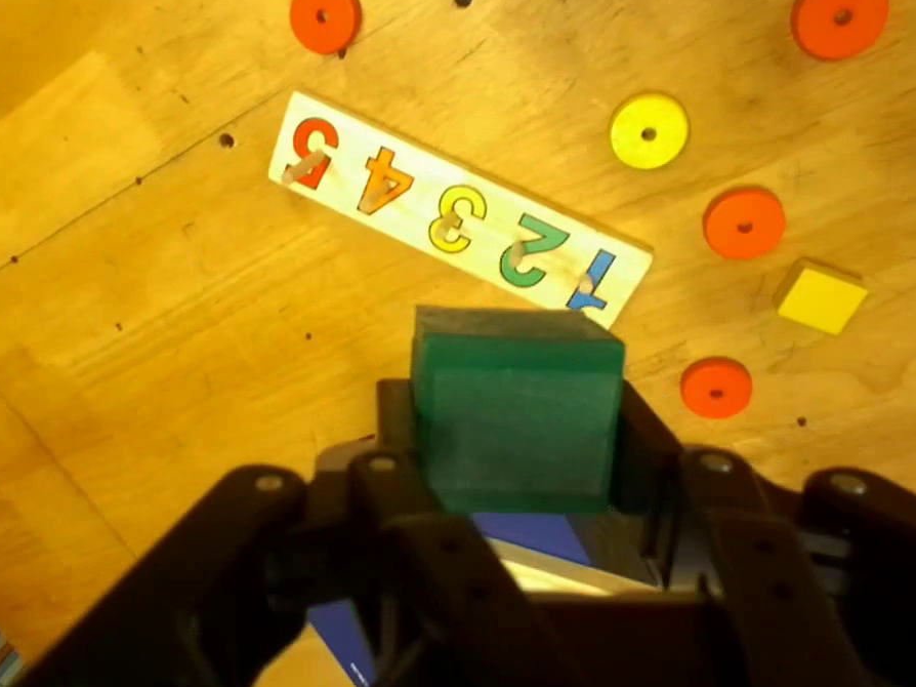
- Of the two ends of the x-interval covering the yellow block @ (x=820, y=296) and the green cube @ (x=514, y=368), which, left or right, is set by the yellow block @ (x=820, y=296)?
- right
- I want a half-size crop that excludes the yellow disc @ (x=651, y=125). Which half do I discard, left or right?
- right
- If you ran a tape measure from the lens to each object, which of the green cube @ (x=514, y=368) or the yellow block @ (x=820, y=296) would give the smaller reading?
- the green cube
- If depth keying removed only the more distant of the green cube @ (x=514, y=368) and the yellow block @ (x=820, y=296), would the yellow block @ (x=820, y=296) disappear from the picture?
- yes
- To get the yellow disc out of the picture by the longest sideways route, do I slide it left or right?
- left
- Would shifting the yellow block @ (x=820, y=296) to the right, in the camera's view, reduce its clearance from the green cube @ (x=514, y=368)?
- no
